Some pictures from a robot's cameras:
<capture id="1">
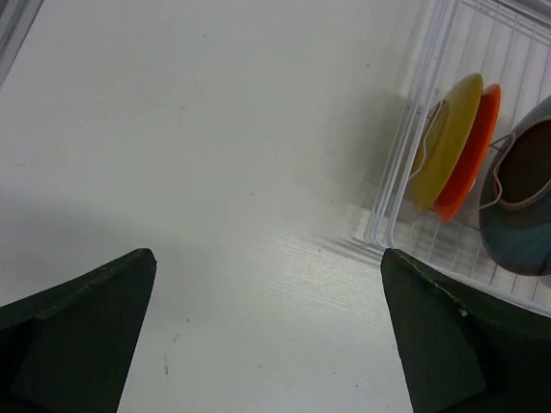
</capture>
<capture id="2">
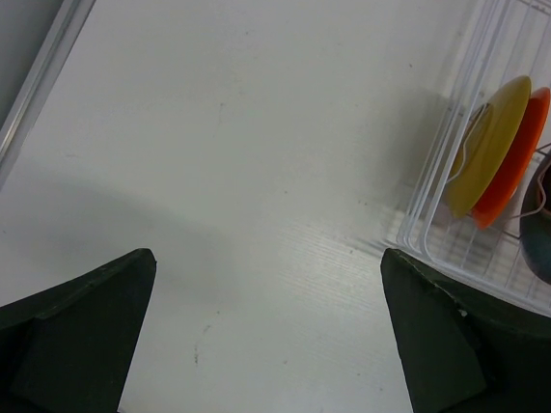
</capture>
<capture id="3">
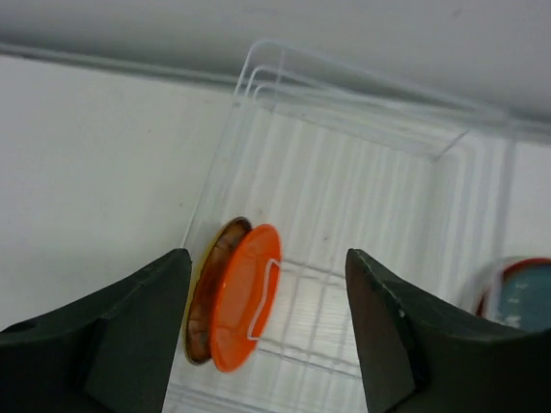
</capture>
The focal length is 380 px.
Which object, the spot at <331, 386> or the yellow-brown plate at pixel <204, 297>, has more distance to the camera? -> the spot at <331, 386>
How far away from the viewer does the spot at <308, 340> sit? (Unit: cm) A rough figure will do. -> 44 centimetres
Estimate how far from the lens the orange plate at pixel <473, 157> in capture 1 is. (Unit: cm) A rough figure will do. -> 32 centimetres
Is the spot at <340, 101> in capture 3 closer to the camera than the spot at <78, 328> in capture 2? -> no
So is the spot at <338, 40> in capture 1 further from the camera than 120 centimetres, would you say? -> no
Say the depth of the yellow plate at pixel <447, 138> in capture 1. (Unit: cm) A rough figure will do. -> 33 centimetres
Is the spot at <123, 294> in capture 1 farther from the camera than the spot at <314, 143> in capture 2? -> no
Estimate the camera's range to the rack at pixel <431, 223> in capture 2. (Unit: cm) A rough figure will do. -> 44 centimetres
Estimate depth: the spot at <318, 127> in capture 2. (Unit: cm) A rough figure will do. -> 44 centimetres
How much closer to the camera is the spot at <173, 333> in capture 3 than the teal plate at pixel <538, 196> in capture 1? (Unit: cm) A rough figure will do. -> 21 centimetres
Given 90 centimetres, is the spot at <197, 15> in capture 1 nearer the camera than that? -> yes
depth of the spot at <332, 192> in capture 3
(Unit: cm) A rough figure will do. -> 48 centimetres
